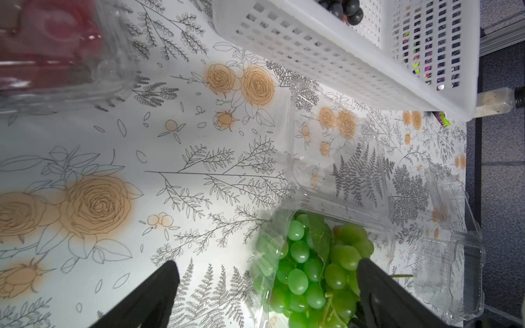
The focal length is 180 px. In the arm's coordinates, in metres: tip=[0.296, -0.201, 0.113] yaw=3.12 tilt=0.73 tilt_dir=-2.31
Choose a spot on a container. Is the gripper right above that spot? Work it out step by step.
Container: at (68, 64)
Where the gripper would land: (215, 224)
Gap right in the image ≈ -0.090 m
Gap up in the image ≈ 0.097 m
Image right, in the arm's axes = (cos(yaw), sin(yaw)) = (cos(3.12), sin(3.12)) = (-1.000, 0.022)
Image up, in the arm's axes = (-sin(yaw), cos(yaw)) = (-0.022, -1.000)
Move = gap right · image right + gap up · image up = -0.090 · (-1.000, 0.022) + 0.097 · (-0.022, -1.000) = (0.088, -0.099) m
New position = tip + move = (0.296, -0.201) + (0.088, -0.099) = (0.384, -0.300) m
Length of the move = √(0.088² + (-0.099)²) = 0.132 m
Lined up (within 0.02 m)? 0.132 ≥ 0.02, so no
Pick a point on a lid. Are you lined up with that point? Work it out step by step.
Lid: at (336, 158)
Where the gripper would land: (215, 224)
Gap right in the image ≈ 0.168 m
Gap up in the image ≈ 0.065 m
Image right, in the arm's axes = (cos(yaw), sin(yaw)) = (cos(3.12), sin(3.12)) = (-1.000, 0.022)
Image up, in the arm's axes = (-sin(yaw), cos(yaw)) = (-0.022, -1.000)
Move = gap right · image right + gap up · image up = 0.168 · (-1.000, 0.022) + 0.065 · (-0.022, -1.000) = (-0.169, -0.061) m
New position = tip + move = (0.296, -0.201) + (-0.169, -0.061) = (0.127, -0.262) m
Length of the move = √((-0.169)² + (-0.061)²) = 0.180 m
Lined up (within 0.02 m)? 0.180 ≥ 0.02, so no
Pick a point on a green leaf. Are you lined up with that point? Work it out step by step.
Green leaf: at (323, 249)
Where the gripper would land: (215, 224)
Gap right in the image ≈ 0.092 m
Gap up in the image ≈ -0.024 m
Image right, in the arm's axes = (cos(yaw), sin(yaw)) = (cos(3.12), sin(3.12)) = (-1.000, 0.022)
Image up, in the arm's axes = (-sin(yaw), cos(yaw)) = (-0.022, -1.000)
Move = gap right · image right + gap up · image up = 0.092 · (-1.000, 0.022) + (-0.024) · (-0.022, -1.000) = (-0.091, 0.026) m
New position = tip + move = (0.296, -0.201) + (-0.091, 0.026) = (0.205, -0.175) m
Length of the move = √((-0.091)² + 0.026²) = 0.095 m
Lined up (within 0.02 m)? 0.095 ≥ 0.02, so no
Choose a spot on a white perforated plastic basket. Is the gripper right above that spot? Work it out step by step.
White perforated plastic basket: at (431, 30)
Where the gripper would land: (215, 224)
Gap right in the image ≈ 0.290 m
Gap up in the image ≈ 0.240 m
Image right, in the arm's axes = (cos(yaw), sin(yaw)) = (cos(3.12), sin(3.12)) = (-1.000, 0.022)
Image up, in the arm's axes = (-sin(yaw), cos(yaw)) = (-0.022, -1.000)
Move = gap right · image right + gap up · image up = 0.290 · (-1.000, 0.022) + 0.240 · (-0.022, -1.000) = (-0.295, -0.234) m
New position = tip + move = (0.296, -0.201) + (-0.295, -0.234) = (0.001, -0.435) m
Length of the move = √((-0.295)² + (-0.234)²) = 0.377 m
Lined up (within 0.02 m)? 0.377 ≥ 0.02, so no
